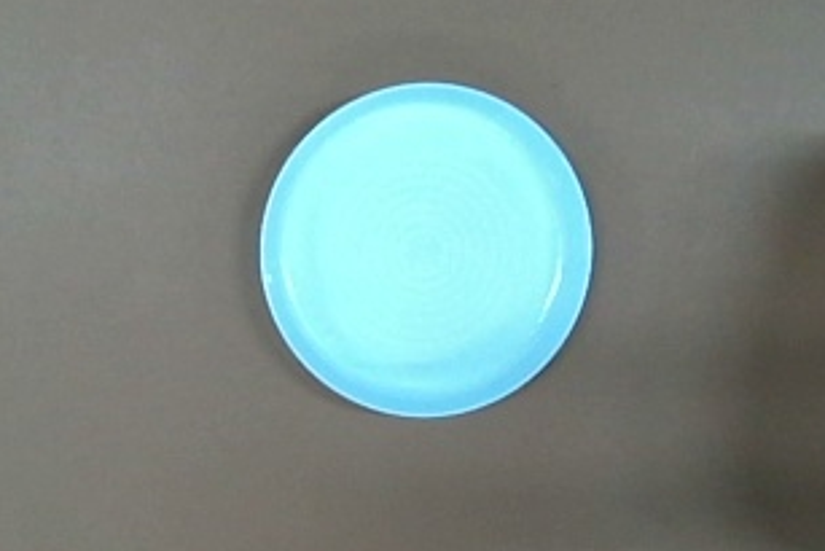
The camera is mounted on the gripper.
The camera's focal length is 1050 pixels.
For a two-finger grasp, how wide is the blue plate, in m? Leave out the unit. 0.185
